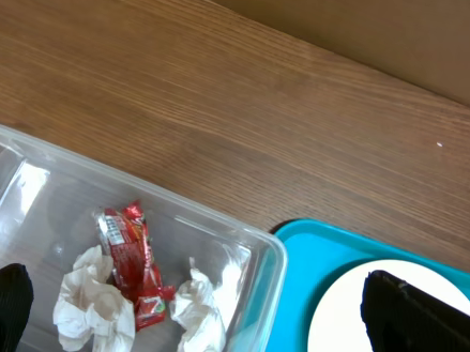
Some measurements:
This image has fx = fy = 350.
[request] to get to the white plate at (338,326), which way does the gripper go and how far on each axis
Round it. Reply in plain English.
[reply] 6 inches to the right, 10 inches down and 7 inches forward in the hand's frame.
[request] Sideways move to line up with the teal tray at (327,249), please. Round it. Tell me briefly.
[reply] 6 inches to the right, roughly.
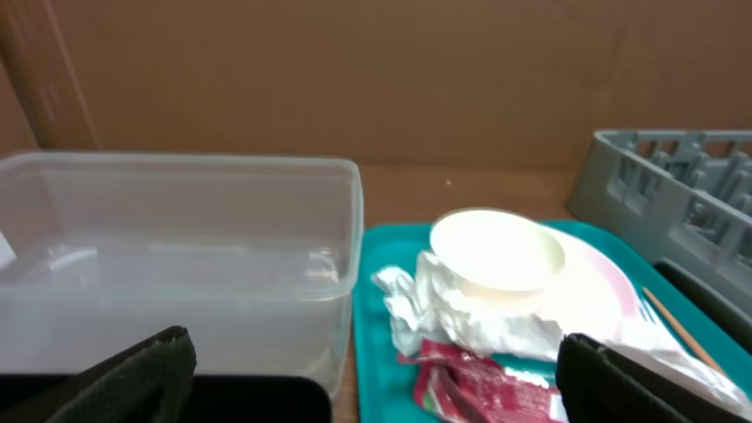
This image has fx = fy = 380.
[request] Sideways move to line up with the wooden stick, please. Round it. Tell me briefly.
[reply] 10 inches to the right, roughly.
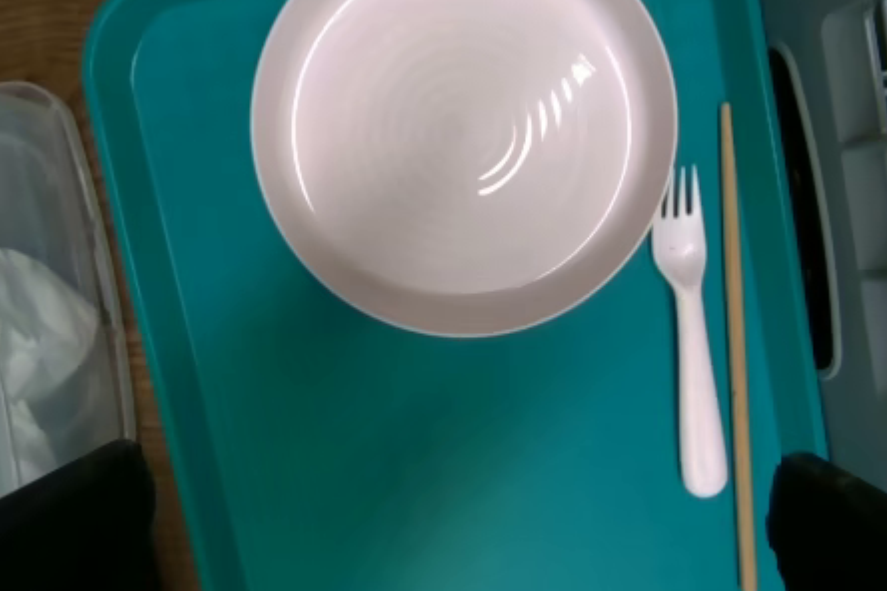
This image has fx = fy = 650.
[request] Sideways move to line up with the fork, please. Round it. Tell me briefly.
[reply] 4 inches to the right, roughly.
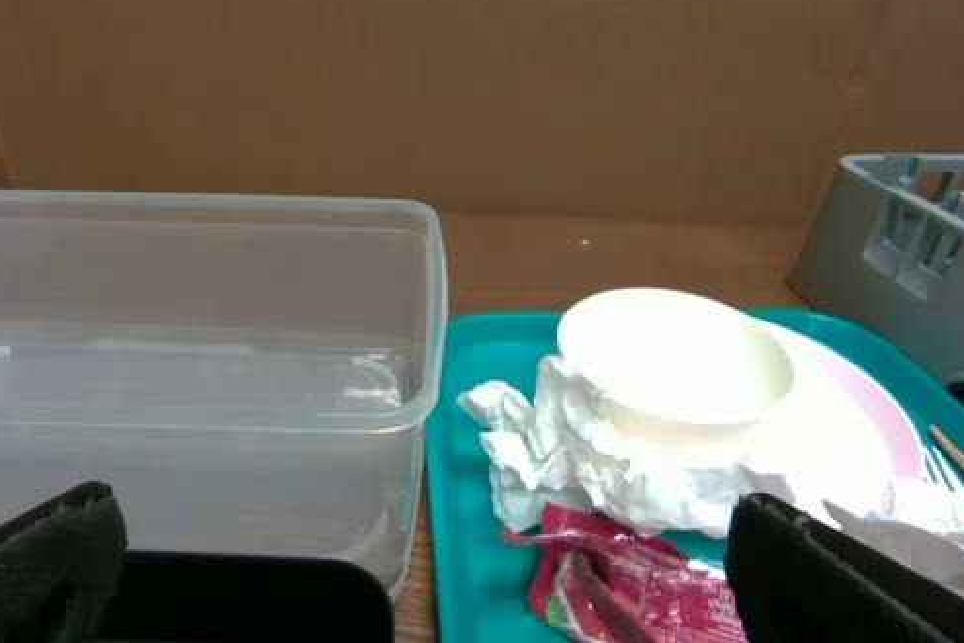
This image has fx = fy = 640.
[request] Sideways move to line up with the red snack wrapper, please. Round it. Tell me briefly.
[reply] 3 inches to the right, roughly.
